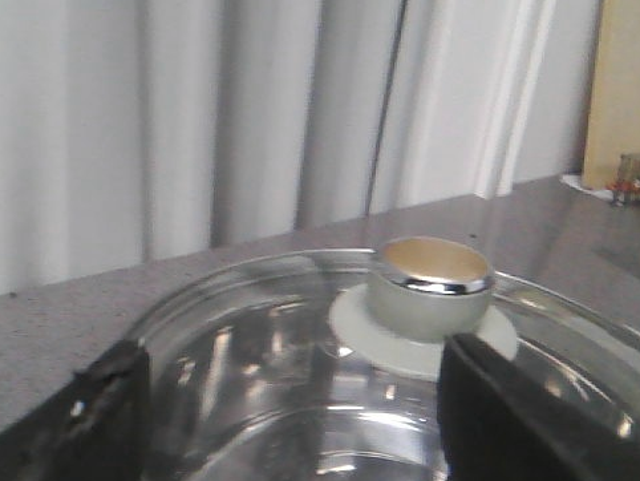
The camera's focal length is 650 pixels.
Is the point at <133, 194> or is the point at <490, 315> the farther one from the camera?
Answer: I think the point at <133, 194>.
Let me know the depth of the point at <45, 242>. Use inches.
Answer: Maybe 22.5 inches.
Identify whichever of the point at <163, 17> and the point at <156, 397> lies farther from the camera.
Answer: The point at <163, 17> is more distant.
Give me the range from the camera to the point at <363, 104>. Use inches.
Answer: It's about 29.8 inches away.
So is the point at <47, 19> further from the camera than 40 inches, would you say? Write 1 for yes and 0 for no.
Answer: 0
